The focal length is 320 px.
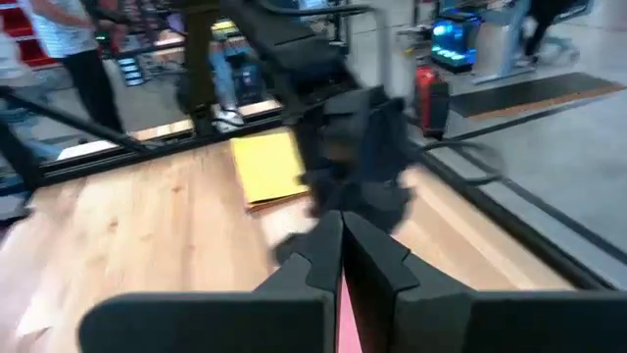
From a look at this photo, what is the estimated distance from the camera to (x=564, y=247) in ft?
1.237

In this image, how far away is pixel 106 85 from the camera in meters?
2.038

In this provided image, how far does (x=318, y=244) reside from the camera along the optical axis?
78 mm

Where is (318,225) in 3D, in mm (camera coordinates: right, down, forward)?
(2, 14, 93)

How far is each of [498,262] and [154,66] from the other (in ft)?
7.866

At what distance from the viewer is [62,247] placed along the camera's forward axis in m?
0.503

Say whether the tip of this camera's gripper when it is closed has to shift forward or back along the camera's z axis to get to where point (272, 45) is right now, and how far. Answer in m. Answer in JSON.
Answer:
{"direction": "forward", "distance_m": 0.197}

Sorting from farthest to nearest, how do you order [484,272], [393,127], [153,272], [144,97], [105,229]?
[144,97] > [105,229] > [153,272] > [484,272] > [393,127]

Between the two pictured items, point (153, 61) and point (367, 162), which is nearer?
point (367, 162)

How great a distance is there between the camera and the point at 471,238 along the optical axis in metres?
0.422

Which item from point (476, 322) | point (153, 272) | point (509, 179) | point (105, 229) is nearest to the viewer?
point (476, 322)

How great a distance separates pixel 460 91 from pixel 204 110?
306.5 cm

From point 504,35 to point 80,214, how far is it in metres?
3.856

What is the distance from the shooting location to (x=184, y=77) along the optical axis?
0.609 meters

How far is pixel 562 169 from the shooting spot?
199.1 cm

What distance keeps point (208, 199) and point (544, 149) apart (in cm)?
244.3

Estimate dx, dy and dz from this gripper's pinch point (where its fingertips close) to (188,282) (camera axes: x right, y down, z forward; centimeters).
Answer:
(-17.1, 12.1, 30.7)

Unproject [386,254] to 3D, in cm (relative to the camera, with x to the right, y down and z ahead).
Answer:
(1.7, 1.8, 7.3)

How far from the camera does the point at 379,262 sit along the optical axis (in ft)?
0.228

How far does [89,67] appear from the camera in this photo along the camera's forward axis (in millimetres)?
1928

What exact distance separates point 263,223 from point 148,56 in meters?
2.133

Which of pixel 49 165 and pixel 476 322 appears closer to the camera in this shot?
pixel 476 322

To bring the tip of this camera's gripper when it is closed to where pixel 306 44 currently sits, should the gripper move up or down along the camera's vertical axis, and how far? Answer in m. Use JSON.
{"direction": "up", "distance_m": 0.146}

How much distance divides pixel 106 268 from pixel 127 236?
62mm

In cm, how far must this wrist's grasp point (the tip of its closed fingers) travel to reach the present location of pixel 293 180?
46.9

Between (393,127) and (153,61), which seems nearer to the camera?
(393,127)

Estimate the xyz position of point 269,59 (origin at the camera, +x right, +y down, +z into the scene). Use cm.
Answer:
(-4.0, -11.5, 31.1)
